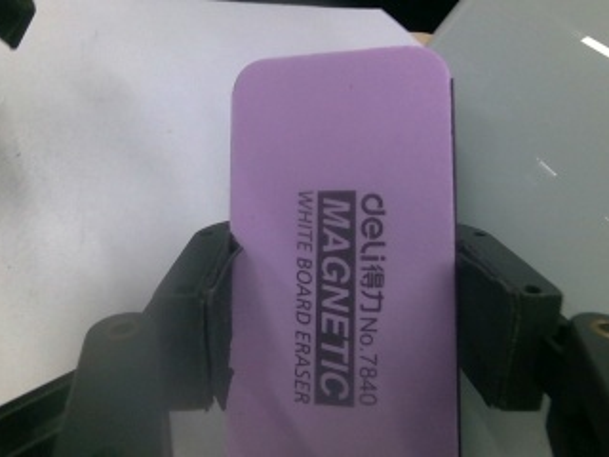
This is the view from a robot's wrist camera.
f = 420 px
If I'm looking through this camera, how far away is the point at (311, 343)?
About 7.7 cm.
How much farther from the camera is the point at (88, 305) than the point at (579, 170)?
About 5.8 cm.
Can you tell if the purple eraser at (341, 258) is closer to the camera than the point at (109, 149)? Write 1 for yes and 0 for no.
1
delta depth the point at (552, 242) vs the point at (446, 345)?
About 3.2 cm.
How much distance separates the camera from the point at (162, 202)?
About 20.3 cm.
